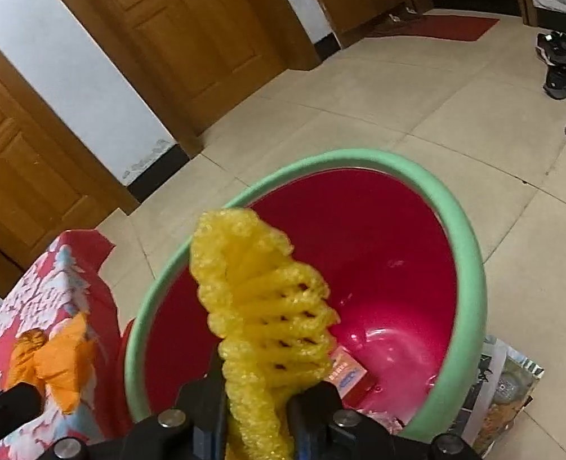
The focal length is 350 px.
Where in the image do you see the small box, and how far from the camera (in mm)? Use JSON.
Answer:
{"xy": [350, 372], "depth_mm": 353}

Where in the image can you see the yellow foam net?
(265, 325)

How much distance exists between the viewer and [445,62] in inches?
53.50

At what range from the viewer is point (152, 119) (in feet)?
5.263

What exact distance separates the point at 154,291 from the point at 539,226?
0.841 metres

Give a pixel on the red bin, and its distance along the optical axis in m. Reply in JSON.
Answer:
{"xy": [393, 268], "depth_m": 0.318}

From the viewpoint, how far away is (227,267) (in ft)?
0.281

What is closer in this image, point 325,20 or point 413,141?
point 413,141

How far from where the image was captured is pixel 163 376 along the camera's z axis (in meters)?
0.242

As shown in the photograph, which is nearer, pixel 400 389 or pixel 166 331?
pixel 166 331

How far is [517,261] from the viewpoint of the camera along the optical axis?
65.2 centimetres

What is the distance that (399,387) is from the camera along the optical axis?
1.145 feet

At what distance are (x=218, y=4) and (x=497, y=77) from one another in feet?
4.987

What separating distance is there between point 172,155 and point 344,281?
1582 millimetres

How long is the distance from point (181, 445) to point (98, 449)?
0.021 metres

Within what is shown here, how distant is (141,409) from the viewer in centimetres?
19.3

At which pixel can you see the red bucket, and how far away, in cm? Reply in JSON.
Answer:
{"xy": [474, 268], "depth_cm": 14.3}

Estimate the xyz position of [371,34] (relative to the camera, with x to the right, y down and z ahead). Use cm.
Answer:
(59.6, -128.2, 194.4)

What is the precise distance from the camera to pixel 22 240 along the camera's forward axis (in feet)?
5.445

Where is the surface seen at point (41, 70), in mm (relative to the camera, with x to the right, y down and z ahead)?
(-1076, -781, 1185)

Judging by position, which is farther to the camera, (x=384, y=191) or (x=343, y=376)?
(x=343, y=376)
